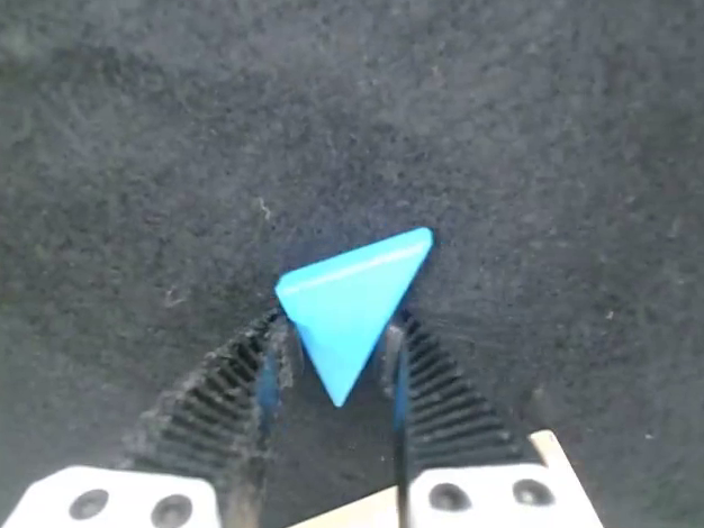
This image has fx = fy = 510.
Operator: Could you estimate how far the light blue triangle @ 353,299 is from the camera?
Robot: The light blue triangle @ 353,299 sits about 11.5 cm away.
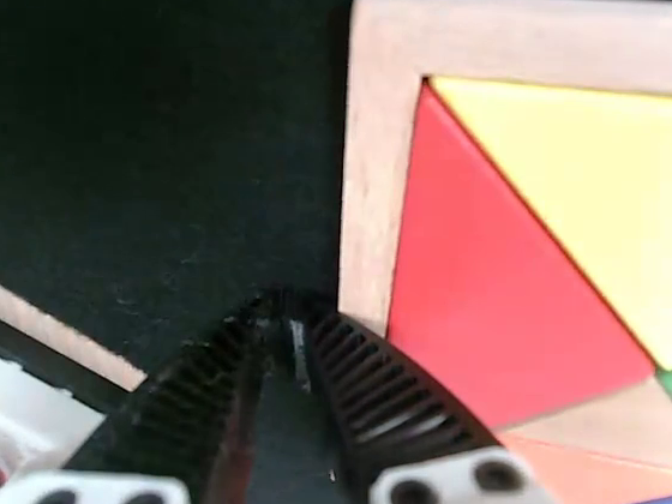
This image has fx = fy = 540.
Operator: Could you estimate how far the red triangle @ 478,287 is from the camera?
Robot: The red triangle @ 478,287 sits about 11.5 cm away.
